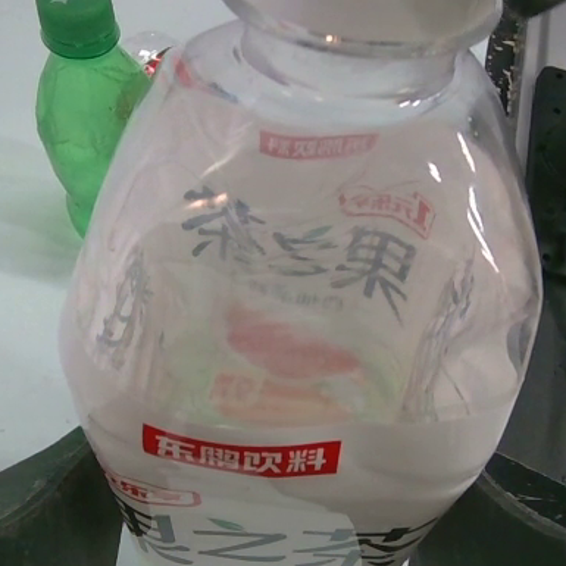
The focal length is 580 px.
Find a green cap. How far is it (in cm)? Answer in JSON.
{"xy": [78, 18], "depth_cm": 22.9}
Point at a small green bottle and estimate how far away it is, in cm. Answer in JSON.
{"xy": [83, 121], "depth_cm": 26.3}
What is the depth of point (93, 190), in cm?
29.9
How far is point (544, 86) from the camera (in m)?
0.456
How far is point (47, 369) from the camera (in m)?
0.330
